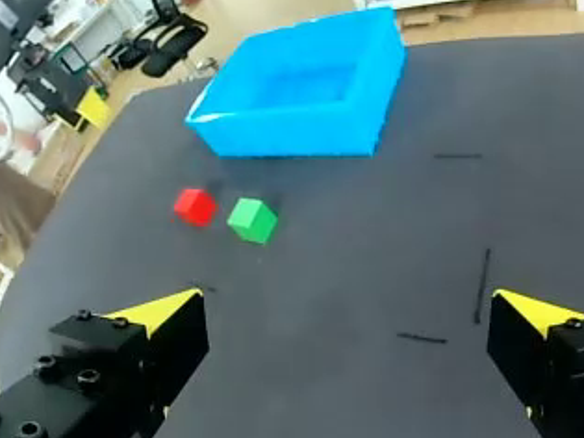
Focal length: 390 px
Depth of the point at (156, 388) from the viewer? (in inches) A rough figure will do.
3 in

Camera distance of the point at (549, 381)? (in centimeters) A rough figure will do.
7 cm

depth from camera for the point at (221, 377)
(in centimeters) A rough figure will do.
32 cm

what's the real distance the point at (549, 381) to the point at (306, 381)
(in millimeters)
235 mm

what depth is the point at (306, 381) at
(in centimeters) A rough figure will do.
28 cm

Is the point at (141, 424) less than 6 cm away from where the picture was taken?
no

